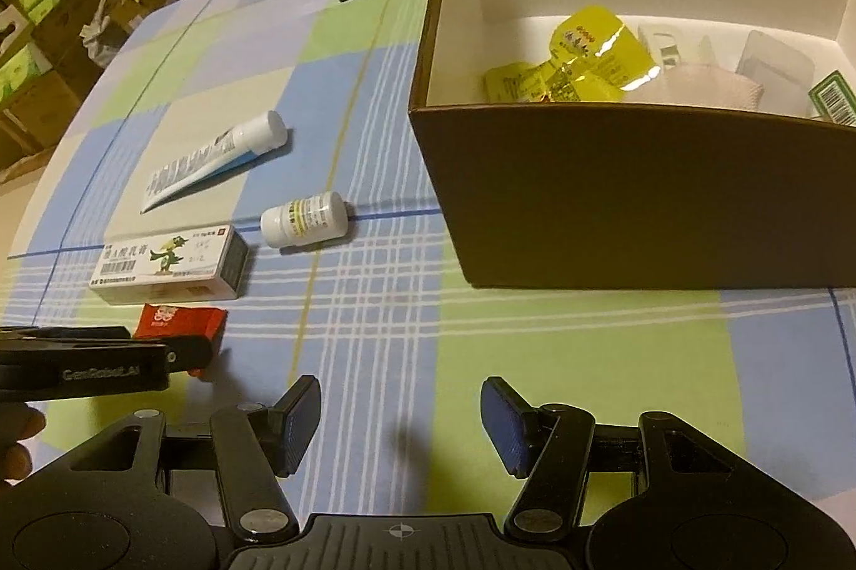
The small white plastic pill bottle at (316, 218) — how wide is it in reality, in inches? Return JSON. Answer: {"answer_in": 1.1}
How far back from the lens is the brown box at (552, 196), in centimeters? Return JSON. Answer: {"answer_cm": 16.2}
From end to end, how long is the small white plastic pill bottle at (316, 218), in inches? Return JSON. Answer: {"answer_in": 2.1}
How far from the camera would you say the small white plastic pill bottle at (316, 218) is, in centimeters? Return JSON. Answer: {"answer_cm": 26.3}
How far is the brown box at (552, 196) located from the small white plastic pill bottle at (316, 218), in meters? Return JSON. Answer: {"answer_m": 0.144}
